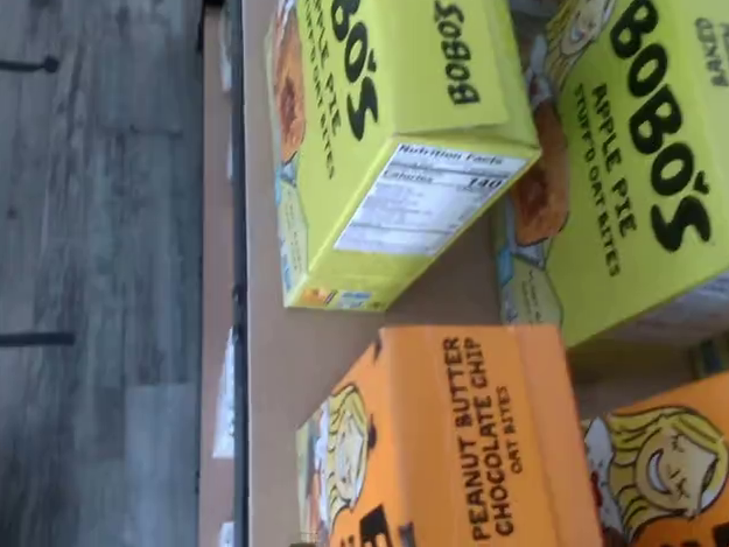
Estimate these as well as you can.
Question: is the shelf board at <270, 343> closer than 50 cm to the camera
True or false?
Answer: true

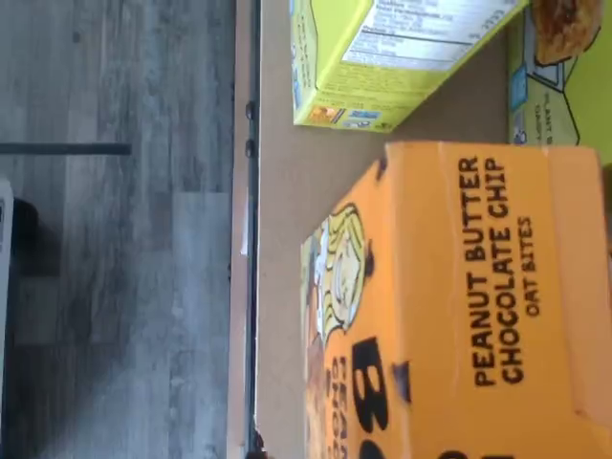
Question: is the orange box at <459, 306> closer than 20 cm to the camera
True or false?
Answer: true

